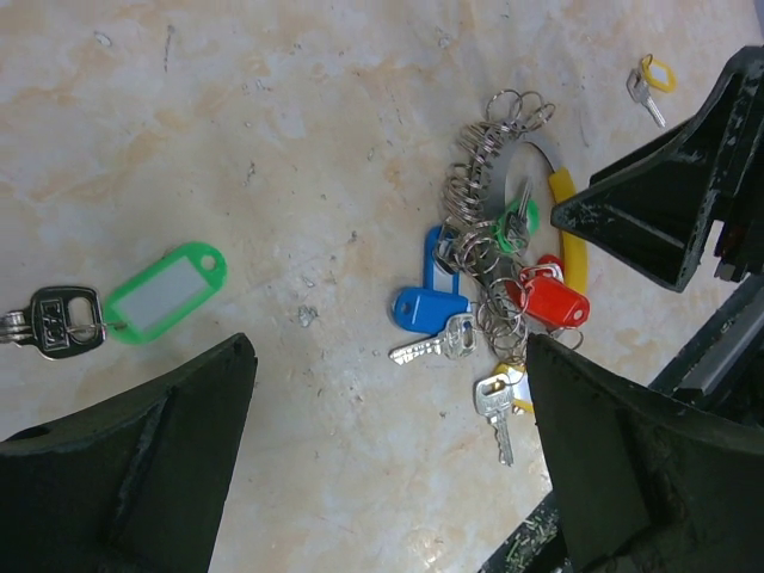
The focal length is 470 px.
(1) Please work out how wide the green tag near (173, 287) is. Roughly is fine. Tell me briefly.
Solution: That'd be about 2 cm.
(2) Give an estimate of the overall length of the green tag near (173, 287). Roughly is fine. Tell me briefly.
Solution: 5 cm, roughly.
(3) What is the Euclidean distance between the green tag near (173, 287) and the yellow-tagged key near (657, 72)? Roughly is fine. Tell me briefly.
Solution: That's roughly 39 cm.
